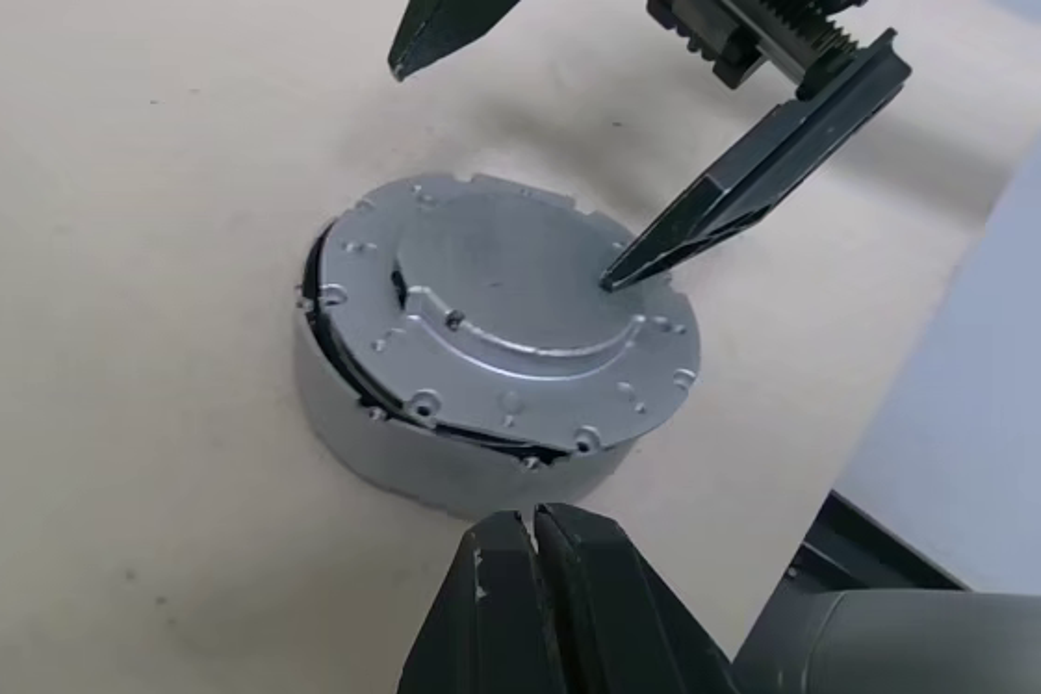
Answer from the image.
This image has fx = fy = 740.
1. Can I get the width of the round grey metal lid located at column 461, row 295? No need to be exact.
About 9 centimeters across.
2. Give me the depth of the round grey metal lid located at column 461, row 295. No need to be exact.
Estimated at 16 centimeters.
